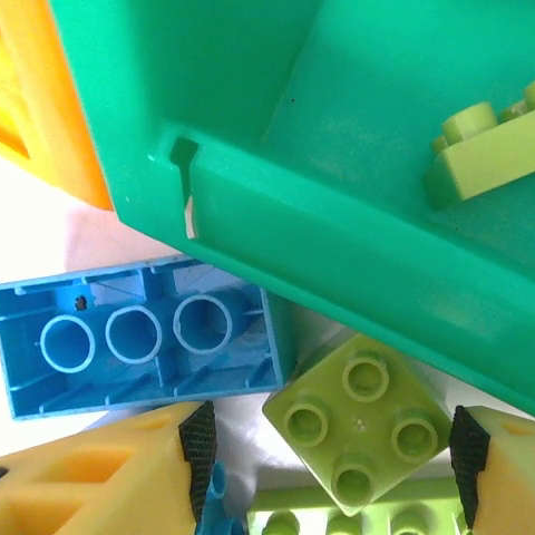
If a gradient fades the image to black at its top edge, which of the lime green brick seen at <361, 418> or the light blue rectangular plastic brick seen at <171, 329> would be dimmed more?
the light blue rectangular plastic brick
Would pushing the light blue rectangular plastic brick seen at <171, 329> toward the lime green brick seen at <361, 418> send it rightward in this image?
yes
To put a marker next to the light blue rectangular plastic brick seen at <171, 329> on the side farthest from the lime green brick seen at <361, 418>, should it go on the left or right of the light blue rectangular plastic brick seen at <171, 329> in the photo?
left
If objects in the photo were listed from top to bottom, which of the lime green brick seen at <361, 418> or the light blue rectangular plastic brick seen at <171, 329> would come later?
the lime green brick
